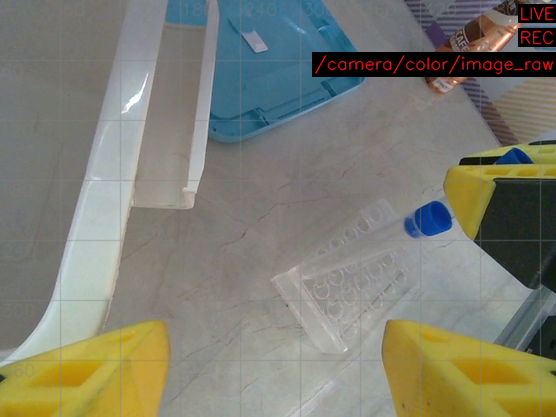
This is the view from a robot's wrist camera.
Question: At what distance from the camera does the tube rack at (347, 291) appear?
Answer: 31.8 cm

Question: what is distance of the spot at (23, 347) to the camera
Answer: 7.7 cm

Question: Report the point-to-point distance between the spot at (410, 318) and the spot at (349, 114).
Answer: 23.5 cm

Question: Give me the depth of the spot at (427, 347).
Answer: 7.2 cm

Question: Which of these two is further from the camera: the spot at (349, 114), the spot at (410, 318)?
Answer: The spot at (349, 114)

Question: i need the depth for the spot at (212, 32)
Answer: 14.3 cm

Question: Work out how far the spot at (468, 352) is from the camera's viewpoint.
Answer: 7.0 cm

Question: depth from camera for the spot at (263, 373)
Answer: 26.5 cm

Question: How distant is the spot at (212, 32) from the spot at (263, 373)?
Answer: 23.7 cm

